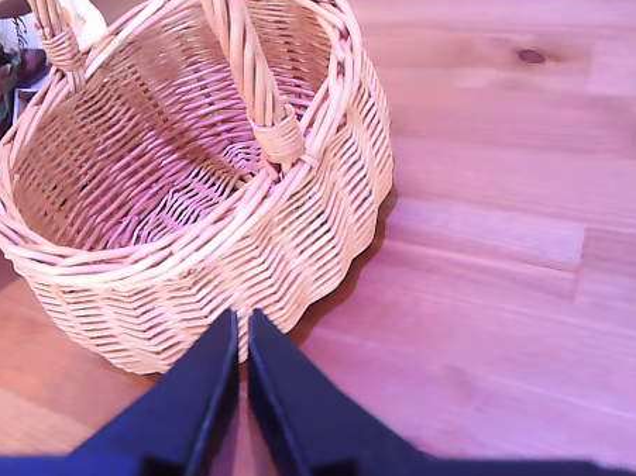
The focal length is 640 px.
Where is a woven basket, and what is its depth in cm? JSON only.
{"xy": [195, 179], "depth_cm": 43.1}
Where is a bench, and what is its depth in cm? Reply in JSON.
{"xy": [505, 135], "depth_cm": 38.3}
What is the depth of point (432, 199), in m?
0.374
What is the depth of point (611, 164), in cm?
34.8
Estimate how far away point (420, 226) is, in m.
0.365
